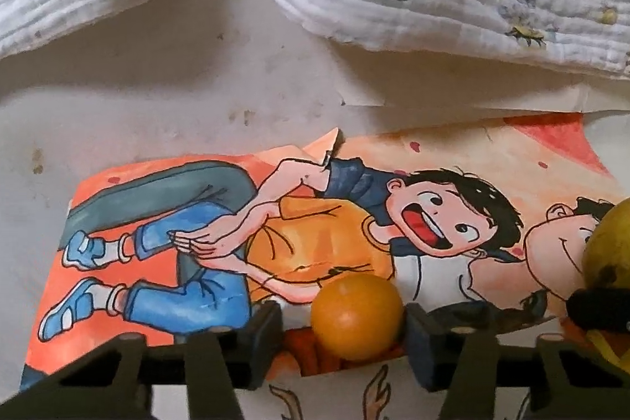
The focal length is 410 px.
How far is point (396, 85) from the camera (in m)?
0.223
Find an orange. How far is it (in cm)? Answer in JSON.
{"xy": [357, 317], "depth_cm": 14.0}
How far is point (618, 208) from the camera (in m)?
0.164
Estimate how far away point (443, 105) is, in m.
0.243
